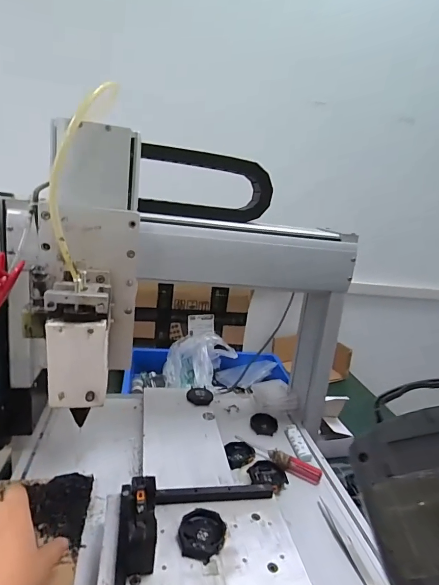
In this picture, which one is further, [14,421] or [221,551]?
[14,421]

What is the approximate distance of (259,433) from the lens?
637 mm

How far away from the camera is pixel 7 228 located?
0.481m

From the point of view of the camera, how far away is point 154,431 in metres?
0.567

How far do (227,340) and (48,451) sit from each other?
1.983 ft

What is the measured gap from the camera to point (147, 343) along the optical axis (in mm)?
1034

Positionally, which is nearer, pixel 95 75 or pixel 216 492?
pixel 216 492

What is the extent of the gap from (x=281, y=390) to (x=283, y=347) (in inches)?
16.75

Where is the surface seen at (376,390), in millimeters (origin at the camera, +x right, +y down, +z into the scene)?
(881, 550, 2095)

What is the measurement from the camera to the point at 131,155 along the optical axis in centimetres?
43.6

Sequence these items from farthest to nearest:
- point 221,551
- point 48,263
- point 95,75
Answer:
point 95,75, point 48,263, point 221,551

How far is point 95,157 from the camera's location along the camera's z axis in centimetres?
40.9

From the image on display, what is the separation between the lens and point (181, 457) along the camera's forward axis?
52.6 centimetres

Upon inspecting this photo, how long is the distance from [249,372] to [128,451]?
20.54 inches

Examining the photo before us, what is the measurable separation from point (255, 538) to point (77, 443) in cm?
29.9

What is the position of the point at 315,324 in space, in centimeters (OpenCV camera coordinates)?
(16.8, 5.6, 65.1)

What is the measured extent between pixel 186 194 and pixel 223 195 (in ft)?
0.307

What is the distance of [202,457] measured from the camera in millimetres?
532

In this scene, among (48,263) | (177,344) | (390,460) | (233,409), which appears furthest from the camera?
(177,344)

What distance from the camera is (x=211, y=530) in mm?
393

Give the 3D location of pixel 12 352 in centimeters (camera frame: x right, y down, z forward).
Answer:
(-29.8, 8.7, 53.7)

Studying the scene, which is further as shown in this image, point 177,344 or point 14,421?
point 177,344

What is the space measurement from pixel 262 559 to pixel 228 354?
67.0 centimetres
